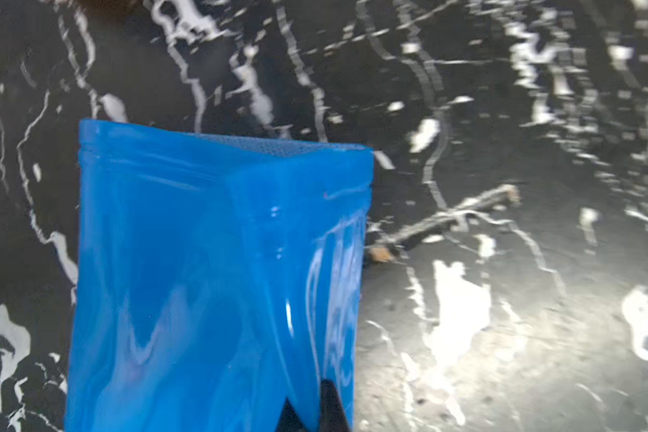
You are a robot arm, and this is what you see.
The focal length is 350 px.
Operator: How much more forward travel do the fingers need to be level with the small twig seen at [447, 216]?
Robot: ~73 millimetres
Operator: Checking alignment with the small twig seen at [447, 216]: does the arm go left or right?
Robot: right
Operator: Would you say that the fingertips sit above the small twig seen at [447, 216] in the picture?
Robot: no
